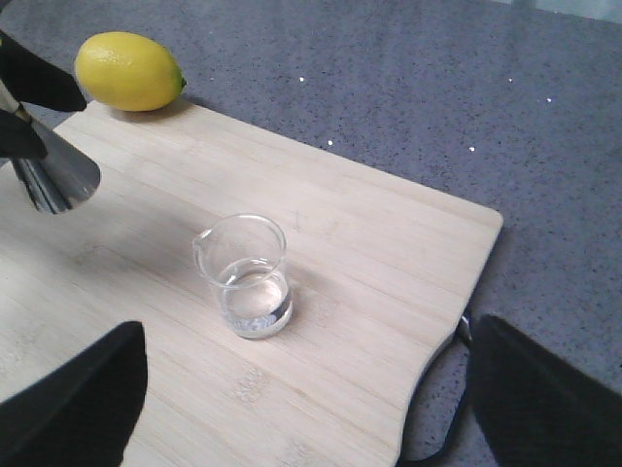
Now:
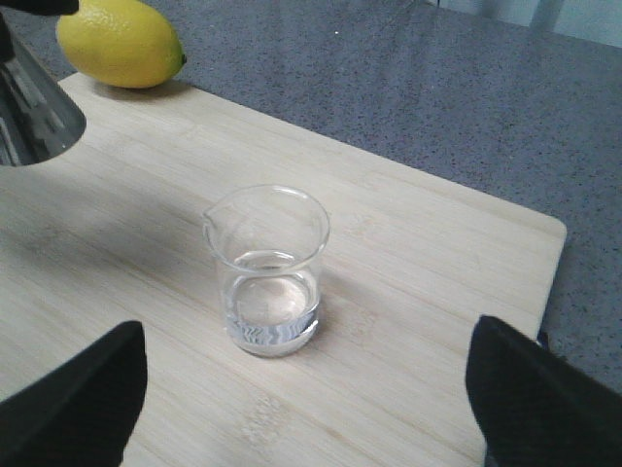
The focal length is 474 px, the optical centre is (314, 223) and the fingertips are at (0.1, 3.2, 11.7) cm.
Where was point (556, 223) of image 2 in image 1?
[494, 215]
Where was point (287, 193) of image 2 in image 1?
[253, 218]
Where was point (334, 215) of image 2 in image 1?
[310, 219]
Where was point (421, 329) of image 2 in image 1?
[370, 312]
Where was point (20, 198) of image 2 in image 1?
[66, 220]
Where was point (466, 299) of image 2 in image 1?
[409, 285]
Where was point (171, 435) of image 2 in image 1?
[186, 396]
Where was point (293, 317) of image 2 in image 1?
[272, 308]
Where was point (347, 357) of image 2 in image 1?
[313, 336]
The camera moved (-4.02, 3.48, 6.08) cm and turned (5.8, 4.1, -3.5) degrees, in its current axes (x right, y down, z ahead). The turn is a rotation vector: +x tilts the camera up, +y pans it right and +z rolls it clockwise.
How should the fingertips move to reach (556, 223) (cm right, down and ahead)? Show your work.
In image 1: (494, 215)
Lens distortion: small
Without the rotation = (494, 215) rotated by (-5.8, -4.1, 3.5) degrees = (456, 272)
Shift in x = 456 − 556 = -100 px
Pixels from centre = 456 − 314 = 142 px
Depth = (focal length × move right − pixels from centre × move ahead) ÷ shift = (474 × (-4.02) − 142 × 6.08) ÷ (-100) = (-1905.48 − 863.36) ÷ (-100) = -2768.84 ÷ (-100) = 27.7 cm
Right of the camera = (x − centre x) × depth ÷ focal length = (556 − 314) × 27.7 ÷ 474 = 14.1 cm
Down from the camera = (y − centre y) × depth ÷ focal length = (223 − 223) × 27.7 ÷ 474 = 0.0 cm
From the fingertips = (right, down, depth) − fingertips = (14.1, 0.0, 27.7) − (0.1, 3.2, 11.7) = (14.0, -3.2, 16.0) cm
Would the fingertips close on that exact spot? no
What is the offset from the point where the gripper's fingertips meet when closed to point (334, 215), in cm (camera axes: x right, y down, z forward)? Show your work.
In image 1: (310, 219)
Lens distortion: small
Without the rotation = (310, 219) rotated by (-5.8, -4.1, 3.5) degrees = (275, 266)
Shift in x = 275 − 334 = -59 px
Pixels from centre = 275 − 314 = -39 px
Depth = (focal length × move right − pixels from centre × move ahead) ÷ shift = (474 × (-4.02) − (-39) × 6.08) ÷ (-59) = (-1905.48 − (-237.12)) ÷ (-59) = -1668.36 ÷ (-59) = 28.3 cm
Right of the camera = (x − centre x) × depth ÷ focal length = (334 − 314) × 28.3 ÷ 474 = 1.2 cm
Down from the camera = (y − centre y) × depth ÷ focal length = (215 − 223) × 28.3 ÷ 474 = -0.5 cm
From the fingertips = (right, down, depth) − fingertips = (1.2, -0.5, 28.3) − (0.1, 3.2, 11.7) = (1.1, -3.7, 16.6) cm
Would the fingertips close on that exact spot? no
